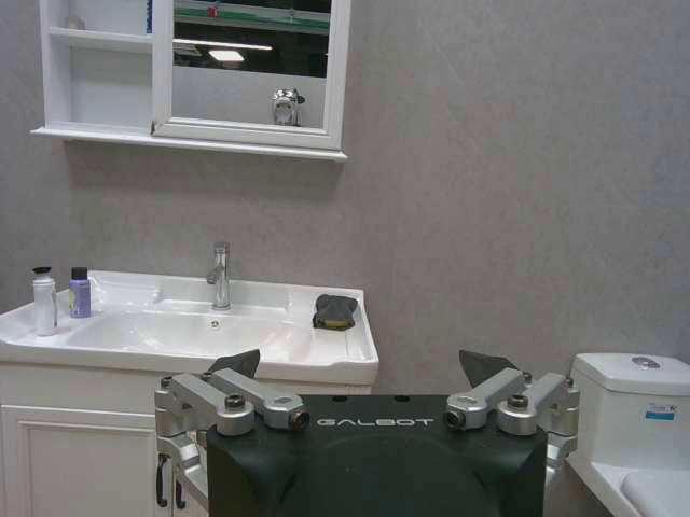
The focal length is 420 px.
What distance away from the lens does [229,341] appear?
1.067m

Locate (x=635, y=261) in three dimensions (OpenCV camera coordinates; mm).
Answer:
(822, -1, 1161)

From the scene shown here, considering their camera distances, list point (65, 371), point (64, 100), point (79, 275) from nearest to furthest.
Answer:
1. point (65, 371)
2. point (79, 275)
3. point (64, 100)

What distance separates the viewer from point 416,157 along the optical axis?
1.119 m

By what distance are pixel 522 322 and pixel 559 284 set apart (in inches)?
5.73

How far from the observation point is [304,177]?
1129 millimetres

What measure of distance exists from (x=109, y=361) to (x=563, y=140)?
1.180m

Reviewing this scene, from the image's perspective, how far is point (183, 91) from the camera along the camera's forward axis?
3.391 ft

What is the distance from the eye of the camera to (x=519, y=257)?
3.817ft

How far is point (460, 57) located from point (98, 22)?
3.008 ft

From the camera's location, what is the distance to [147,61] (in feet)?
3.471

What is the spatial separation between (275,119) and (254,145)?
9.7 centimetres

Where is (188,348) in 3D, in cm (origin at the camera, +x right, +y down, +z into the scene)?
(-38.3, 22.0, 106.0)

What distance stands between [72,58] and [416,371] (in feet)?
4.060

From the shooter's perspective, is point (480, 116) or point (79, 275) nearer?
point (79, 275)

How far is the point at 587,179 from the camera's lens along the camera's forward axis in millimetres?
1124

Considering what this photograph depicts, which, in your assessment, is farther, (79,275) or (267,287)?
(267,287)

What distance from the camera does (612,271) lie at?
116.7 centimetres

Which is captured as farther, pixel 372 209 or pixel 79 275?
pixel 372 209

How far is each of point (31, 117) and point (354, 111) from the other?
0.845m

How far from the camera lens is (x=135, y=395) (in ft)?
2.560

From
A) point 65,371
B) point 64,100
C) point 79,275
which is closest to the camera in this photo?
point 65,371

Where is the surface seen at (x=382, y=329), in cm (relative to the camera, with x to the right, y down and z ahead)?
(12.0, 19.3, 120.4)
